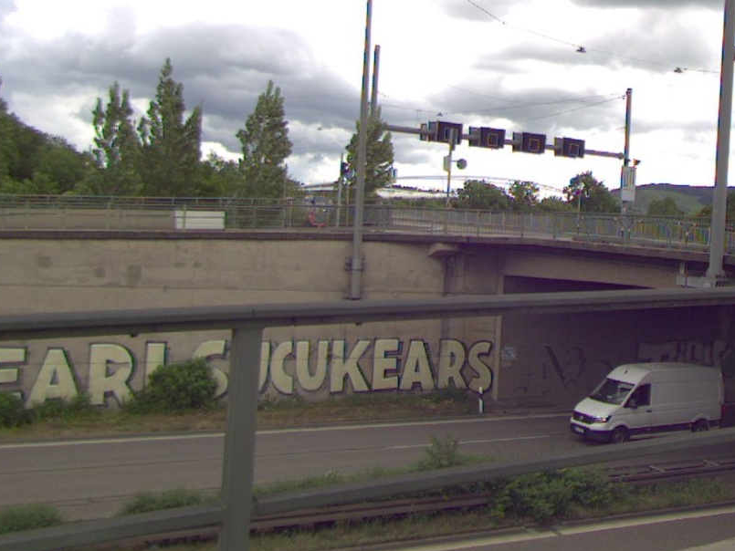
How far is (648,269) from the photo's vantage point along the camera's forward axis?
95.0 ft

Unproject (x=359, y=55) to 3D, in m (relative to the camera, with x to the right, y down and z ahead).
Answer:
(-0.29, -8.25, 34.99)

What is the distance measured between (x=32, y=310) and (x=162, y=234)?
4689 millimetres

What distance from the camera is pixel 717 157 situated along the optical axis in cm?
2365

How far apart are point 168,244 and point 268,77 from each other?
16174mm

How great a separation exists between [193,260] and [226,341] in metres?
3.14

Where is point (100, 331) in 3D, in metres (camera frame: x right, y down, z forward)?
(-8.95, 1.78, 32.90)

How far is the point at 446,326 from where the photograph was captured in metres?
37.7

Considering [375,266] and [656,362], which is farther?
[375,266]

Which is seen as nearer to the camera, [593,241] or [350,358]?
[593,241]

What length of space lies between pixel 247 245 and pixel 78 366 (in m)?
6.85

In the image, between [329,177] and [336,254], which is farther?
[329,177]

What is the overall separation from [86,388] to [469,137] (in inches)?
1254

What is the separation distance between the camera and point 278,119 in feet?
153

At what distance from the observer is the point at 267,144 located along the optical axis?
46.5 meters

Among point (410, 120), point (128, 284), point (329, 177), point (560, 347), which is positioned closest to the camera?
point (128, 284)

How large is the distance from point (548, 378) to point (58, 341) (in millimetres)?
19582

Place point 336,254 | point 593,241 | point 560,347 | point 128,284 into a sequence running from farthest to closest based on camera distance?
point 560,347
point 336,254
point 128,284
point 593,241

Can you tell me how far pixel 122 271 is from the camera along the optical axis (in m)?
33.0

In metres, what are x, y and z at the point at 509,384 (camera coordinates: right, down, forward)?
(6.18, 4.54, 38.60)

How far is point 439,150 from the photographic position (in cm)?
3660

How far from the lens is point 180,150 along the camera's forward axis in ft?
162

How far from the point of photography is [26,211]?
37.9 m
